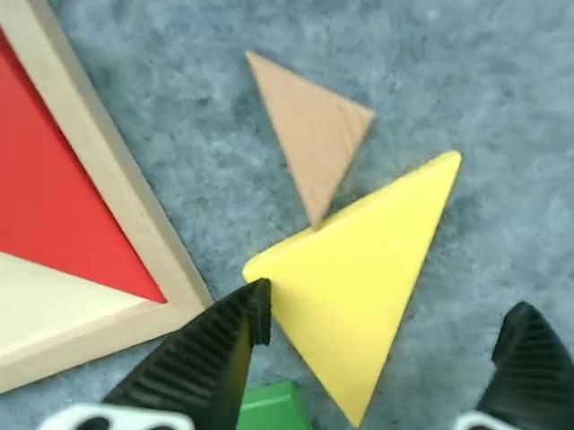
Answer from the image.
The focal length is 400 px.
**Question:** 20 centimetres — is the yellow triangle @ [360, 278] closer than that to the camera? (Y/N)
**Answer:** Y.

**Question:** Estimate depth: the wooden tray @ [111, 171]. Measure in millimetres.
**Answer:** ~108 millimetres.

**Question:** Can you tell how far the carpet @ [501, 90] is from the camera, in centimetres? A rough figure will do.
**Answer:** ~10 centimetres.

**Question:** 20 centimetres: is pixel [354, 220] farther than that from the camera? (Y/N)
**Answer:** N.

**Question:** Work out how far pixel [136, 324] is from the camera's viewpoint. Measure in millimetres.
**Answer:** ~125 millimetres.

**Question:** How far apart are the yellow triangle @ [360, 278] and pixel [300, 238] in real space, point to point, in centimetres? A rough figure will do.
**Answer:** ~2 centimetres.

